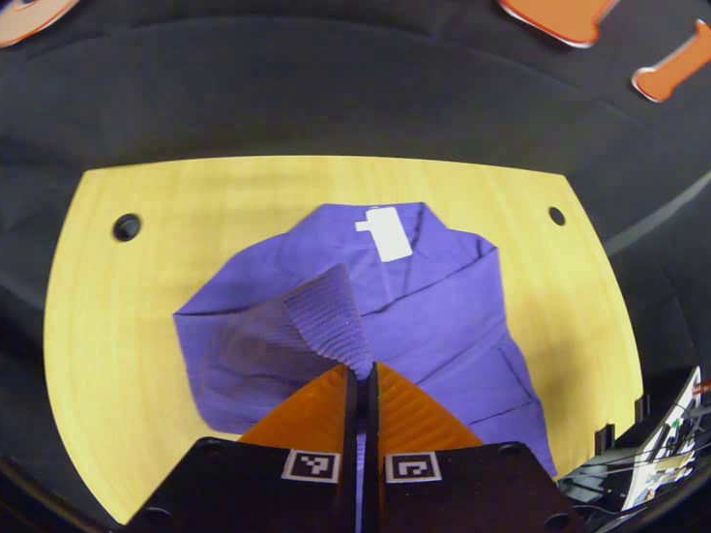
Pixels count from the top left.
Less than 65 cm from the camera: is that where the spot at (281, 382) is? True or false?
true
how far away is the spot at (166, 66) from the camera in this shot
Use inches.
Approximately 8.8 in.
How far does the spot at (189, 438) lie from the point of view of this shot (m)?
Estimated at 0.310 m.
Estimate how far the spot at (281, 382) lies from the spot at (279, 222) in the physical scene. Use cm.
Approximately 27.6 cm.
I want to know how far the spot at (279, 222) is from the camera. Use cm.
Depth: 48.0 cm.
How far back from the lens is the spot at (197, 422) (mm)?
Depth: 323 mm.
